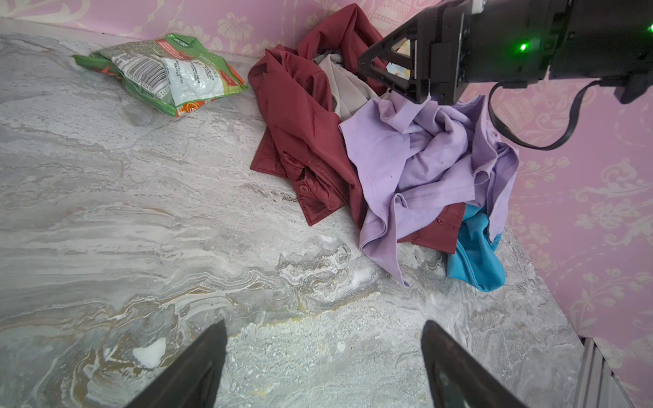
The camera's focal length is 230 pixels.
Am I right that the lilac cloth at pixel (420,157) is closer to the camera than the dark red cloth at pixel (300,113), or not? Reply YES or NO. NO
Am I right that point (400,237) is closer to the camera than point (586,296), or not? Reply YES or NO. YES
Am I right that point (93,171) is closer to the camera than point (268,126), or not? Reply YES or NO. YES
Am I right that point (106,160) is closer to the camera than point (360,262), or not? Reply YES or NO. YES
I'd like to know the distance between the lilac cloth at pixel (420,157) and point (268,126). 20.4 centimetres
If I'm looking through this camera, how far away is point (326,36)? 32.1 centimetres
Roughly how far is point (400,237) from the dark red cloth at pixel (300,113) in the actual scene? 22.0 centimetres
